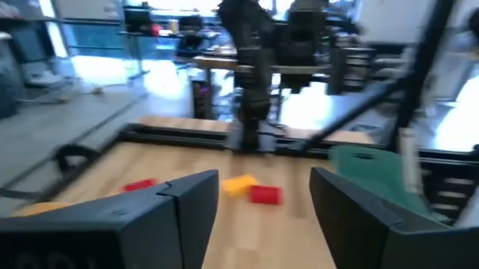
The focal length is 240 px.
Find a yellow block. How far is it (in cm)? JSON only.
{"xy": [236, 185], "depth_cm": 50.0}
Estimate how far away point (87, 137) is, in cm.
231.2
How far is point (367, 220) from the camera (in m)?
0.064
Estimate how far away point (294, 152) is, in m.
0.634
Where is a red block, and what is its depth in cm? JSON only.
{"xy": [265, 194], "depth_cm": 48.4}
